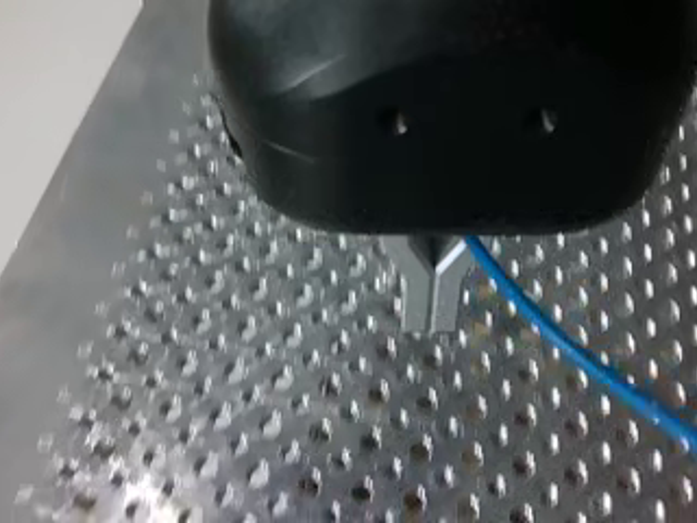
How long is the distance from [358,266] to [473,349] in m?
0.064

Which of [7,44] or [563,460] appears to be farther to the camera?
[7,44]

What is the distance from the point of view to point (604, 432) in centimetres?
25.9

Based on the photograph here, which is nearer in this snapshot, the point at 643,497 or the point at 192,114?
the point at 643,497

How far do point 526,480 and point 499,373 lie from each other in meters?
0.044

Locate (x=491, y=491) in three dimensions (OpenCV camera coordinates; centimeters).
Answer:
(5.4, 8.8, 24.8)

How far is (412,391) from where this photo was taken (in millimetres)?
269

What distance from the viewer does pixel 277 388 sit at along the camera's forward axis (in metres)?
0.271

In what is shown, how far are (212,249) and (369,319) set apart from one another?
80mm

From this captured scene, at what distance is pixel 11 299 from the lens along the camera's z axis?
0.293 meters

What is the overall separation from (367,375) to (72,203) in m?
0.162

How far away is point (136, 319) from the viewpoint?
11.32 inches

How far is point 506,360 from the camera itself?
275 mm

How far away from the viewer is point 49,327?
0.286m

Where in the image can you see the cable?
[610, 378]

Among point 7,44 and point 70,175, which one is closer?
point 70,175

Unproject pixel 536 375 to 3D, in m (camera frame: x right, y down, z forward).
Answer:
(0.079, 0.048, 0.272)

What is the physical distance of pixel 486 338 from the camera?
0.920 ft
